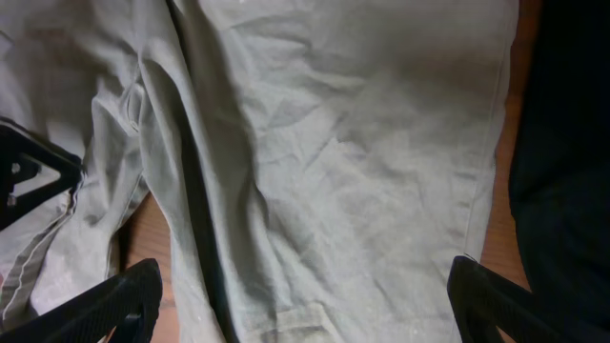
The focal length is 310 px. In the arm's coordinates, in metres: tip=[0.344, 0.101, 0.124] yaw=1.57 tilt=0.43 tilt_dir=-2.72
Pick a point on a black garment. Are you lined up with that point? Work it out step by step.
Black garment: pixel (559, 172)
Going straight down, the gripper lands at: (337, 211)
Error right in the image ≈ 0.141 m
Error up in the image ≈ 0.030 m
Image right, in the arm's axes = (cos(yaw), sin(yaw)) = (cos(1.57), sin(1.57)) = (0.001, 1.000)
Image up, in the arm's axes = (-sin(yaw), cos(yaw)) = (-1.000, 0.001)
Move = error right × image right + error up × image up = 0.141 × (0.001, 1.000) + 0.030 × (-1.000, 0.001) = (-0.030, 0.141) m
Target = tip + move = (0.344, 0.101) + (-0.030, 0.141) = (0.314, 0.242) m
Length of the move = √((-0.030)² + 0.141²) = 0.144 m
Lined up (within 0.02 m)? 0.144 ≥ 0.02, so no
